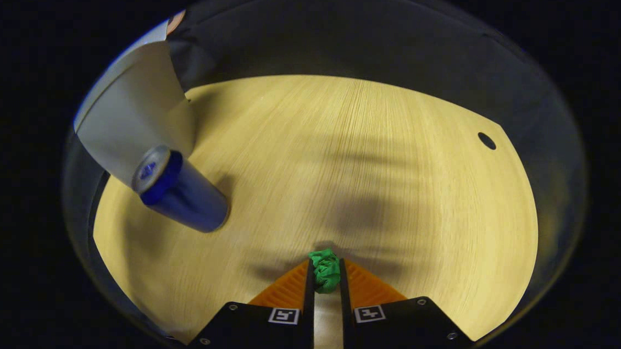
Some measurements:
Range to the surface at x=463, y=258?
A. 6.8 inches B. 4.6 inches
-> B. 4.6 inches
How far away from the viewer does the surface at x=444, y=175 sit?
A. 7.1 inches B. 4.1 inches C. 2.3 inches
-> A. 7.1 inches
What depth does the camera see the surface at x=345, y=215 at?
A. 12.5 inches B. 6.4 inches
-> B. 6.4 inches
